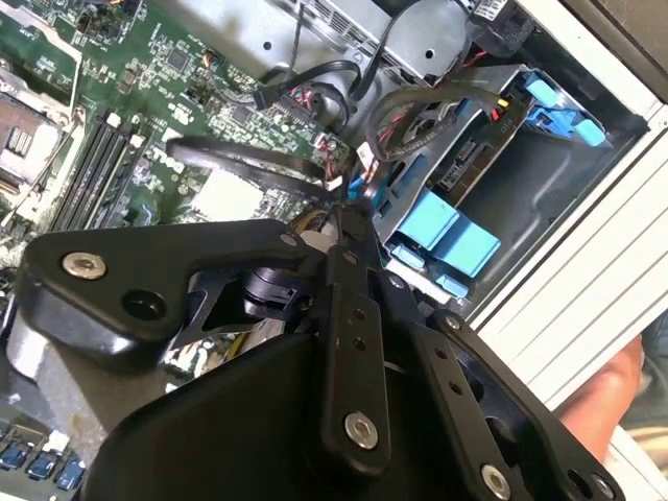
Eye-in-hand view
From the camera, how far is the spot at 179,363? 39.8 cm
Let me know the depth of the spot at 122,222. 34.4 cm
Estimate the true distance between the spot at 139,41 and the spot at 555,123. 28.7 cm
What is the distance between the camera and the spot at 305,32? 31.3 cm
What distance is there between the spot at 122,222 and the spot at 358,223? 27.1 cm
Tell me: the spot at 358,223 or the spot at 555,123, which is nearer the camera? the spot at 358,223
